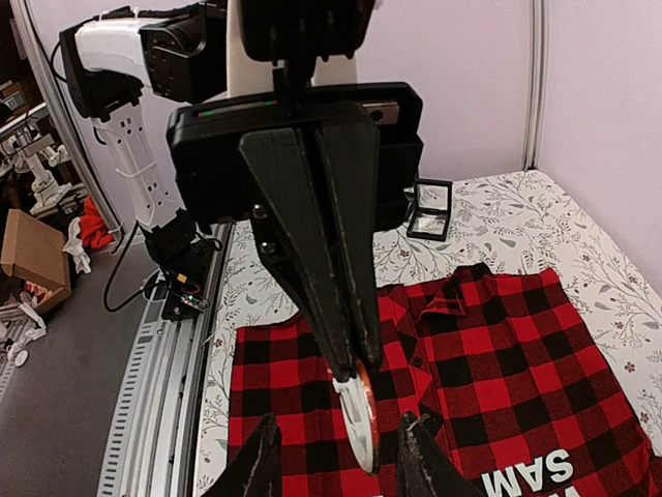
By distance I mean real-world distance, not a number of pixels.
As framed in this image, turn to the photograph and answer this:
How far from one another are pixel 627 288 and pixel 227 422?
0.616 m

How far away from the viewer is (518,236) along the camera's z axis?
55.8 cm

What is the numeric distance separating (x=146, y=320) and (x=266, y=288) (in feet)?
0.736

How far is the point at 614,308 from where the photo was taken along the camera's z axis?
401 mm

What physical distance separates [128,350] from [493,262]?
0.611 m

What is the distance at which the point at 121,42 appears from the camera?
9.29 inches

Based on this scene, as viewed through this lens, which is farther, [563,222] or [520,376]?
[563,222]

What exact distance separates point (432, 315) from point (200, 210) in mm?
394

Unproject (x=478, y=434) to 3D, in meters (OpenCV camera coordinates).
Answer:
(0.159, 0.205, 0.325)

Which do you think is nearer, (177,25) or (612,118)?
(177,25)

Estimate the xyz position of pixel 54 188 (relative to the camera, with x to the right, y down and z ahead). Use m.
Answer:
(-1.069, -0.220, 1.049)

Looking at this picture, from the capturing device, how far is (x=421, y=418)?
1.162ft

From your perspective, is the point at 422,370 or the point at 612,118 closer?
the point at 422,370

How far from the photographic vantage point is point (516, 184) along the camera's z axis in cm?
67.6

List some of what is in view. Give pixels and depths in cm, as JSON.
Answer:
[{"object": "brooch", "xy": [358, 414], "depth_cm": 9.4}]

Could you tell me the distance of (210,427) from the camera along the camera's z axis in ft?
1.263

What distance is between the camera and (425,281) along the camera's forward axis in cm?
52.1

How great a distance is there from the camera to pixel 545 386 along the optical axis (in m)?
0.346
